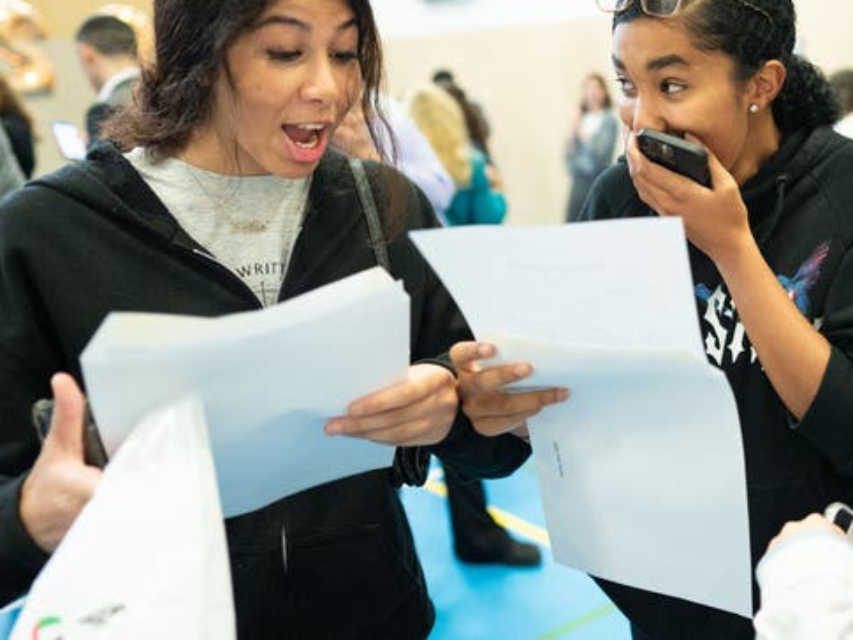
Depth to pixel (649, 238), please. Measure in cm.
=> By my estimate, pixel (649, 238) is 86.1 cm from the camera.
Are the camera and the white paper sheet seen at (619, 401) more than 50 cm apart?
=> Yep.
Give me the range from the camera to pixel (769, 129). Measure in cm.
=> Measured from the camera, pixel (769, 129) is 114.9 cm away.
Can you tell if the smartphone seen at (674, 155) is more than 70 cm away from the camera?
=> Yep.
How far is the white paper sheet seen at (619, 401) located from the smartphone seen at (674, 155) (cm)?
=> The white paper sheet seen at (619, 401) and the smartphone seen at (674, 155) are 21.6 cm apart.
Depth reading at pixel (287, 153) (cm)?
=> Relative to the camera, pixel (287, 153) sits at a depth of 104.8 cm.
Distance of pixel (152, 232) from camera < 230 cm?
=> Yep.
